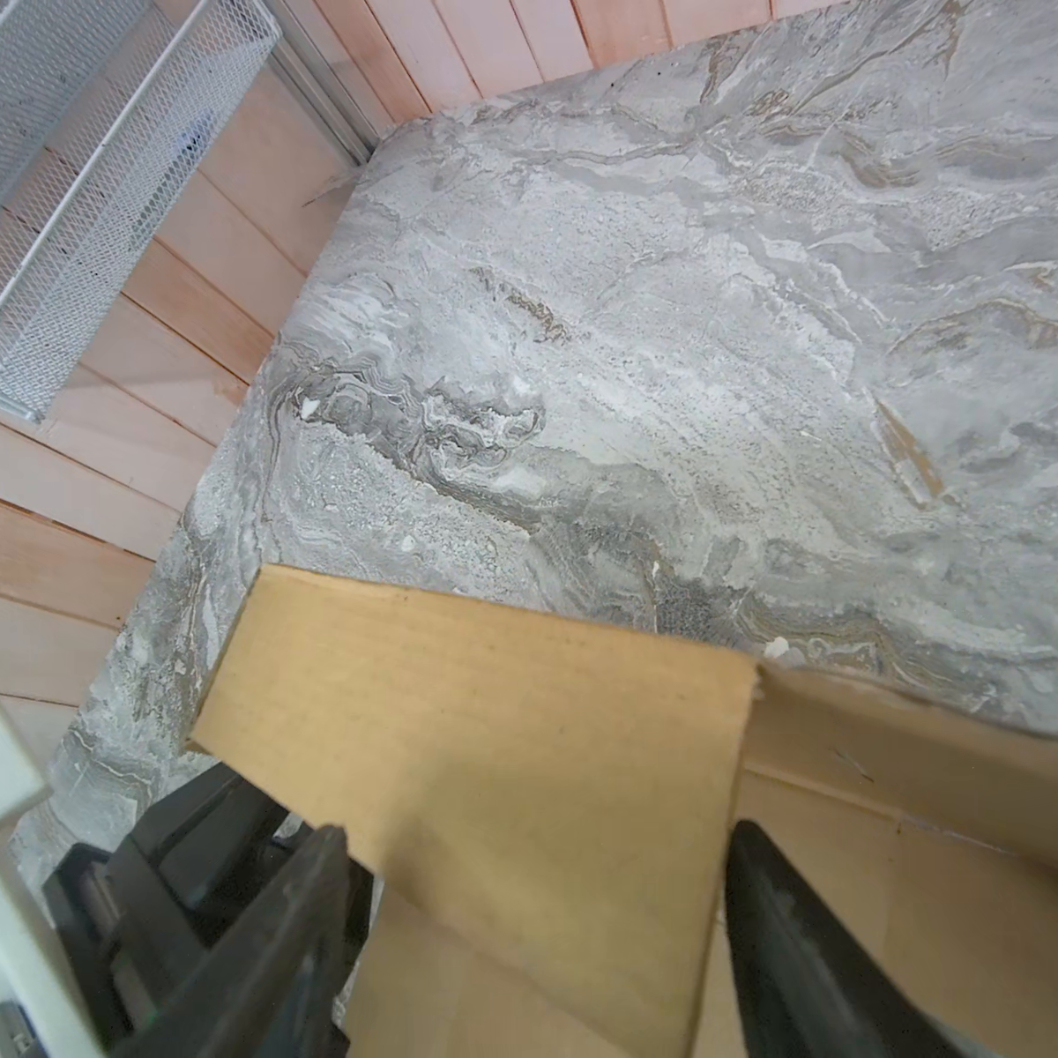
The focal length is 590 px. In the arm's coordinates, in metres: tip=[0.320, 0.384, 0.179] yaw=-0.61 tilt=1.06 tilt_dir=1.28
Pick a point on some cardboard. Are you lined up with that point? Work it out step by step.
Cardboard: at (524, 755)
Where the gripper would land, going straight down: (525, 854)
Gap right in the image ≈ 0.003 m
Gap up in the image ≈ 0.013 m
Image right, in the arm's axes = (cos(yaw), sin(yaw)) = (cos(-0.61), sin(-0.61)) = (0.820, -0.573)
Image up, in the arm's axes = (-sin(yaw), cos(yaw)) = (0.573, 0.820)
Move = gap right × image right + gap up × image up = 0.003 × (0.820, -0.573) + 0.013 × (0.573, 0.820) = (0.010, 0.009) m
Goal = tip + move = (0.320, 0.384) + (0.010, 0.009) = (0.330, 0.393) m
Length of the move = √(0.010² + 0.009²) = 0.013 m
Lined up (within 0.02 m)? 0.013 < 0.02, so yes
